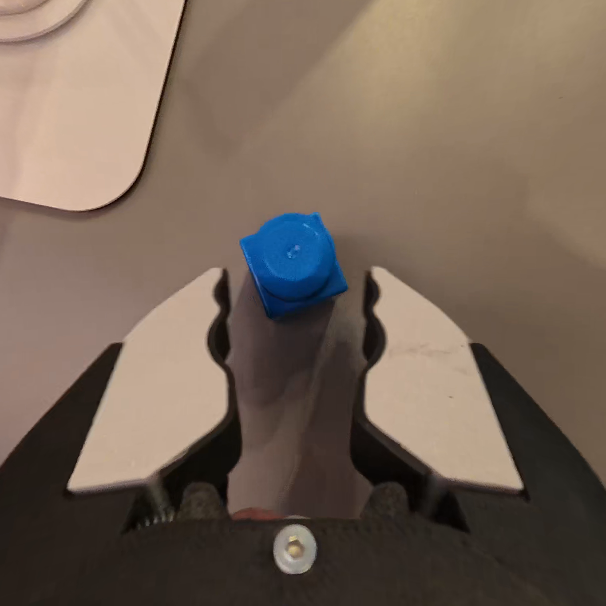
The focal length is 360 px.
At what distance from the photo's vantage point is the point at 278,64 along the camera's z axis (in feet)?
0.575

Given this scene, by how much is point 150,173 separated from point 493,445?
173 millimetres

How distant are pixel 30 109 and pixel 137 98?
0.050m

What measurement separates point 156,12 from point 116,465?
20.7cm

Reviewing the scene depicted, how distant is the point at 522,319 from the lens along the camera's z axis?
0.168 meters

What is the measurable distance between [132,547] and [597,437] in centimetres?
19.5

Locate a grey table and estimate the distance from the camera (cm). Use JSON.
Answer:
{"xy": [471, 104], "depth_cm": 17.6}

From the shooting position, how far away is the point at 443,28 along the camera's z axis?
0.587 feet

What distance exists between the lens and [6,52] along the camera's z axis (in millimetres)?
168

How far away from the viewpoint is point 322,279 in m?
0.113

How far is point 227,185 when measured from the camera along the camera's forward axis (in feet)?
0.557

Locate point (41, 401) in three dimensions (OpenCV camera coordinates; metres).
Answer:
(-0.117, 0.044, 0.159)

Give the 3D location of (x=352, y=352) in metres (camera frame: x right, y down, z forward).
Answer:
(0.022, 0.022, 0.165)

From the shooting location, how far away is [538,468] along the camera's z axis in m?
0.064

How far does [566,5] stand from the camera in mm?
181

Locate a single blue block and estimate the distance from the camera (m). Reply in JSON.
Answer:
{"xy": [292, 268], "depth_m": 0.108}
